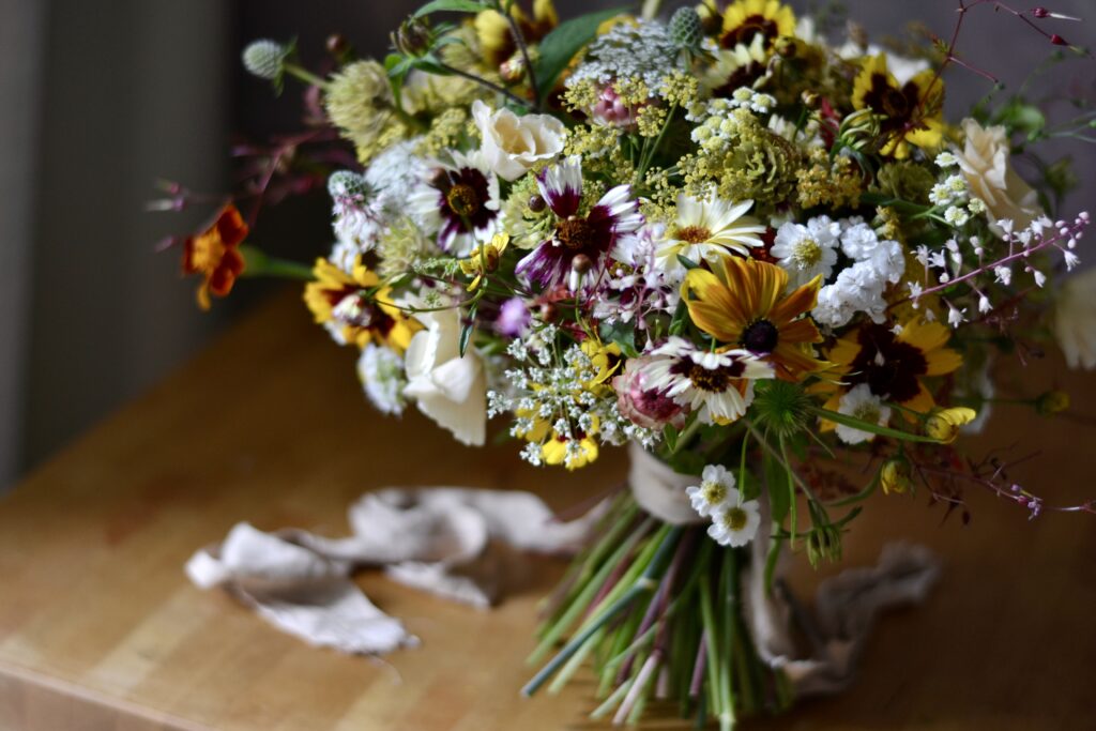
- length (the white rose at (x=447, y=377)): 5.6 cm
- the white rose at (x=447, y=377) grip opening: 3.3 cm
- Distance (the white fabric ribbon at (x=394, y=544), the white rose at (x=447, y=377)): 23.3 cm
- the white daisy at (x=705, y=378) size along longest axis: 4.4 cm
